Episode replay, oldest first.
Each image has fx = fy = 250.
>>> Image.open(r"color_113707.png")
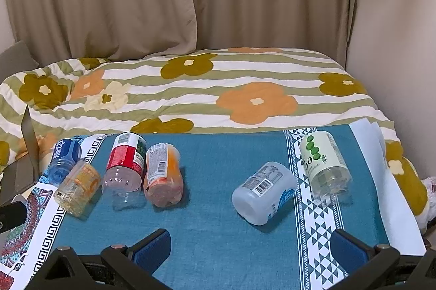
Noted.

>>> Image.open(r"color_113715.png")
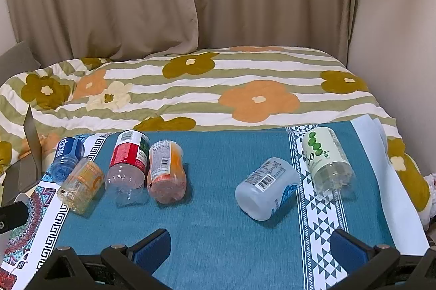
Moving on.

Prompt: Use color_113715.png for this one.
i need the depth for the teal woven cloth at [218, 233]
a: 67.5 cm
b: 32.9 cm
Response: b

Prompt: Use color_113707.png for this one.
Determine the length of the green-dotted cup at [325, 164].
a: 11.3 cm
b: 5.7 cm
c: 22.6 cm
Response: a

